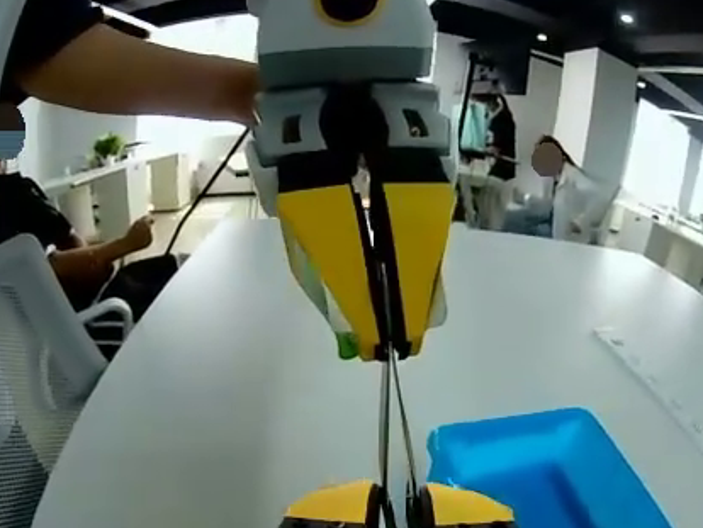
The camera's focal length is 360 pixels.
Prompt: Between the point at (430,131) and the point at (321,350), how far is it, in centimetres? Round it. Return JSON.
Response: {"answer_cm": 26}

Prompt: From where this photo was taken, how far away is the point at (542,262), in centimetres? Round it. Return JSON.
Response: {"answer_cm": 64}

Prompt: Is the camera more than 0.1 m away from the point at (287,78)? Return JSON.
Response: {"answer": true}

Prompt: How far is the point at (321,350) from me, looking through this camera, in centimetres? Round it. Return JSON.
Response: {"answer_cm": 34}

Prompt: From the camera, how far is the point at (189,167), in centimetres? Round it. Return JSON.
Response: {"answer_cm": 379}

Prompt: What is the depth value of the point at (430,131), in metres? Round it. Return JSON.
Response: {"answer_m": 0.12}

